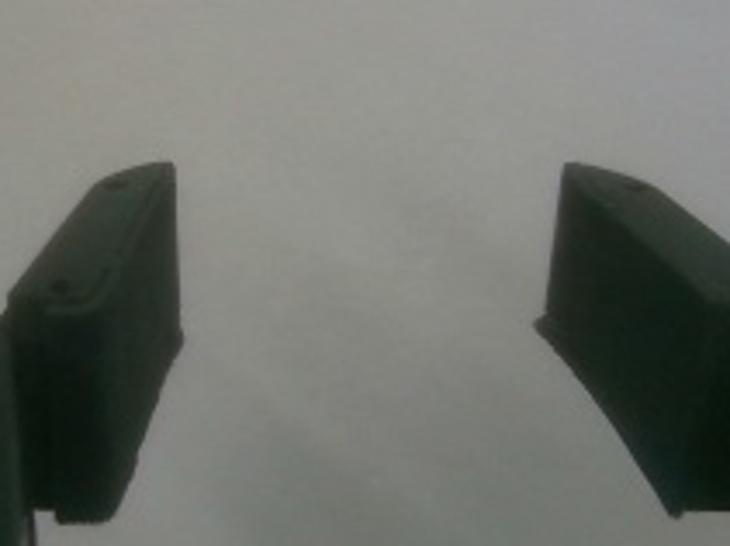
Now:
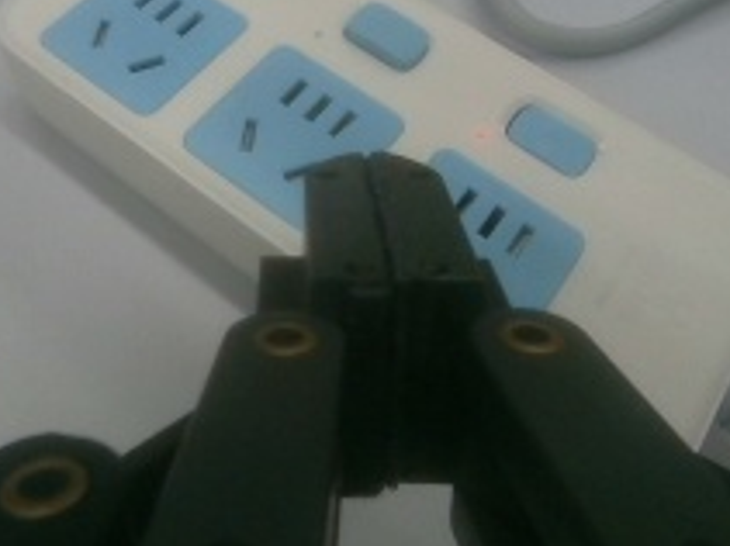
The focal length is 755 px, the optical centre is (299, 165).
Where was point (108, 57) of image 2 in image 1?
out of view
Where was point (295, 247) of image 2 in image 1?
out of view
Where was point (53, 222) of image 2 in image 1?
out of view
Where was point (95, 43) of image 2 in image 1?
out of view
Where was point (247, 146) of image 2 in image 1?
out of view
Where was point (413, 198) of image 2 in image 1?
out of view
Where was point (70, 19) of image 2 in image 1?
out of view
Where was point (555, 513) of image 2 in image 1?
on the gripper
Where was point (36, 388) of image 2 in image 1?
out of view
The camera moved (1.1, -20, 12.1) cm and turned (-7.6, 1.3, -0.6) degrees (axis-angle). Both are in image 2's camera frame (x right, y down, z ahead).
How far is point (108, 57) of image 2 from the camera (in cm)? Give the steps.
Match in image 1: out of view, so can't triangulate
Estimated depth ≈ 16.3 cm
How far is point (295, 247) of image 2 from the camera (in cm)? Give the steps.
Match in image 1: out of view, so can't triangulate
Estimated depth ≈ 14.2 cm
